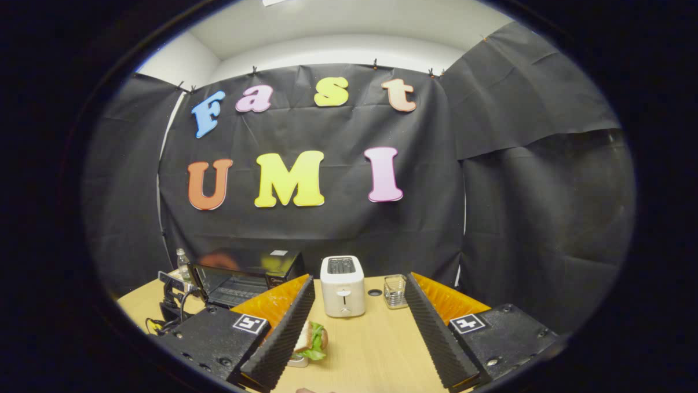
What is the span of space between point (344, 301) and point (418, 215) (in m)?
0.595

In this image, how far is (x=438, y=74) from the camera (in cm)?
95.7

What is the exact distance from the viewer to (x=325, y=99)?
2.922 ft

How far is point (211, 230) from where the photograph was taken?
2.523 ft

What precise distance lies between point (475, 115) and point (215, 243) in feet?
4.988

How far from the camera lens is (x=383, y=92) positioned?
918 millimetres

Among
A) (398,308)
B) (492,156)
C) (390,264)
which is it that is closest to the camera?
(398,308)

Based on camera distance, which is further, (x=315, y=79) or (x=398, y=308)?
(x=315, y=79)

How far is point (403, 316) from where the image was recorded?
0.405 metres

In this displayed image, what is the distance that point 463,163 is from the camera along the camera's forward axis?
828 millimetres

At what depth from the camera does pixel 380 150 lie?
34.39 inches

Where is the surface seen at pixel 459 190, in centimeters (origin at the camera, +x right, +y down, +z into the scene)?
(58.2, -3.9, 85.9)

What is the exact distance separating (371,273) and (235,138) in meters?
1.066

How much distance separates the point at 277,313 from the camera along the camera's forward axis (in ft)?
0.260

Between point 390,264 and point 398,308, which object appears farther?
point 390,264

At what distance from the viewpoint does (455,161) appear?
2.888ft

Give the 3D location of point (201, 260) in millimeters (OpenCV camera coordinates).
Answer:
(-465, 218, 409)

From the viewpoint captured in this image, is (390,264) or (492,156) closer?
(492,156)

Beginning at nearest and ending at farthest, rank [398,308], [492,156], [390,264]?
1. [398,308]
2. [492,156]
3. [390,264]

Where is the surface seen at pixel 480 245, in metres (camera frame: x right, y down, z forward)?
(0.611, 0.251, 0.680)

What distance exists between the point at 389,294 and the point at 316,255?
44.1 cm

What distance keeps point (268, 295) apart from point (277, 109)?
1.049 meters

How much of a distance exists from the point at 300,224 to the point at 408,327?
653mm
